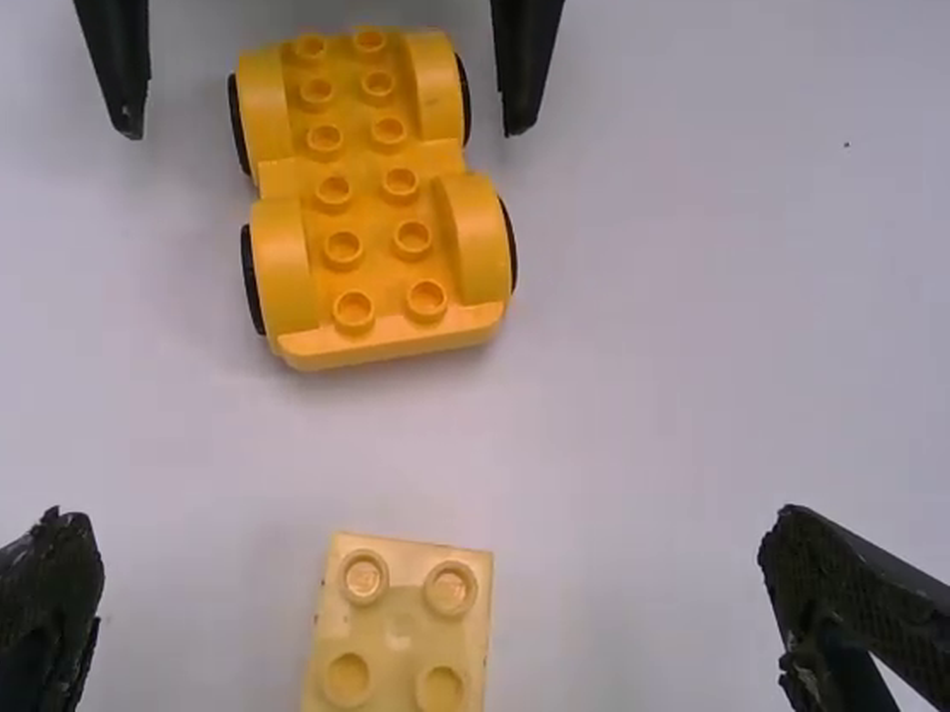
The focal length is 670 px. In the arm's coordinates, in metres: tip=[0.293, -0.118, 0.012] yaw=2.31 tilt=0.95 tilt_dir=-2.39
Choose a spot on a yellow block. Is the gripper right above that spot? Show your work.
Yellow block: pixel (400, 639)
Going straight down, the gripper lands at: (424, 576)
Gap right in the image ~ -0.004 m
Gap up in the image ~ -0.010 m
Image right, in the arm's axes = (cos(yaw), sin(yaw)) = (cos(2.31), sin(2.31)) = (-0.674, 0.739)
Image up, in the arm's axes = (-sin(yaw), cos(yaw)) = (-0.739, -0.674)
Move = gap right * image right + gap up * image up = -0.004 * (-0.674, 0.739) + (-0.010) * (-0.739, -0.674) = (0.010, 0.004) m
Goal = tip + move = (0.293, -0.118) + (0.010, 0.004) = (0.303, -0.114) m
Distance to move = sqrt(0.010**2 + 0.004**2) = 0.011 m
Lined up (within 0.02 m)? 0.011 < 0.02, so yes
